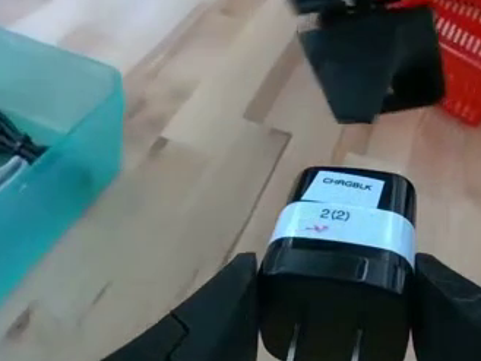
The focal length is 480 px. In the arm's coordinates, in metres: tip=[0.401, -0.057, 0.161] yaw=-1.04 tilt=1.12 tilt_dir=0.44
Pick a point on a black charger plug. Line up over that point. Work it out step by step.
Black charger plug: pixel (338, 276)
Spot straight below the gripper: (334, 275)
Offset right in the image ~ -0.004 m
Offset up in the image ~ -0.011 m
Image right, in the arm's axes = (cos(yaw), sin(yaw)) = (cos(-1.04), sin(-1.04)) = (0.506, -0.862)
Image up, in the arm's axes = (-sin(yaw), cos(yaw)) = (0.862, 0.506)
Move = offset right * image right + offset up * image up = -0.004 * (0.506, -0.862) + (-0.011) * (0.862, 0.506) = (-0.012, -0.002) m
Goal = tip + move = (0.401, -0.057) + (-0.012, -0.002) = (0.389, -0.059) m
Length of the move = sqrt((-0.012)**2 + (-0.002)**2) = 0.012 m
Lined up already (within 0.02 m)? 0.012 < 0.02, so yes
